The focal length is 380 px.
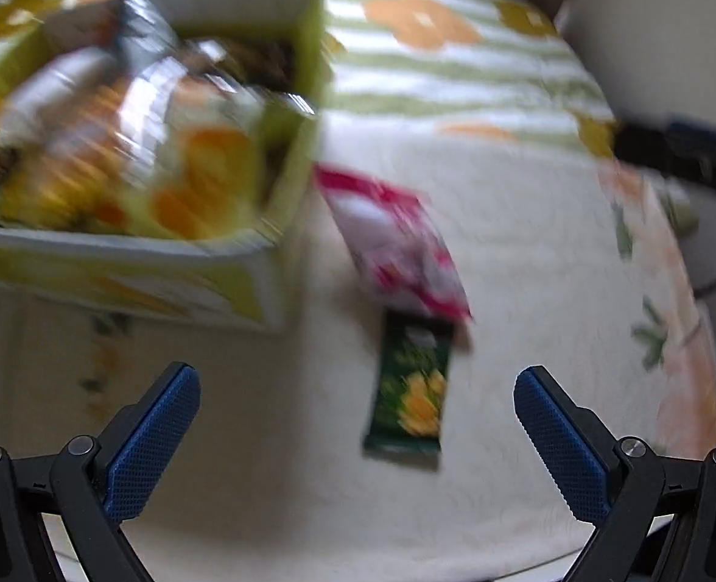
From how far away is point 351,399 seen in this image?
24.2 cm

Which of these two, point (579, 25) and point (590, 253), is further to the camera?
point (579, 25)

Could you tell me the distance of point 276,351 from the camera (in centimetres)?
24.7

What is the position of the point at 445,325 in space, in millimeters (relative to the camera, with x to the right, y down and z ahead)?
(62, 25, 262)

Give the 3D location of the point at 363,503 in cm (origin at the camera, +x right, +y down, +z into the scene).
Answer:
(0.3, 14.0, 21.9)

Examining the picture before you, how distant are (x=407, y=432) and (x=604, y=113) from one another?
2.882 ft

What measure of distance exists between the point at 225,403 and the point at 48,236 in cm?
15.2

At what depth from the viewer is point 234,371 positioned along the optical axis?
0.239 meters

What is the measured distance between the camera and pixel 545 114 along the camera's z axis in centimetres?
61.0

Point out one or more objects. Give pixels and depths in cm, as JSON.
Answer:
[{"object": "pink bag", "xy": [396, 241], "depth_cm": 24.2}, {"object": "green packet", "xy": [411, 397], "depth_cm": 24.2}, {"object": "box", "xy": [115, 259], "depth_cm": 14.3}]

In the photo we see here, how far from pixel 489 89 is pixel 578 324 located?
0.608 m

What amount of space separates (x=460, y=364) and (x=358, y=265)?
0.101 meters

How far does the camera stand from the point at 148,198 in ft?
0.529

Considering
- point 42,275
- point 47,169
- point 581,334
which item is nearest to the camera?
point 47,169

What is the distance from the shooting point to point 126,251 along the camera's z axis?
13.5 centimetres

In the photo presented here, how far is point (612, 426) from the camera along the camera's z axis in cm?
24.8

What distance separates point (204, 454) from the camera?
217mm

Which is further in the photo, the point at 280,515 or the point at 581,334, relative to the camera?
the point at 581,334
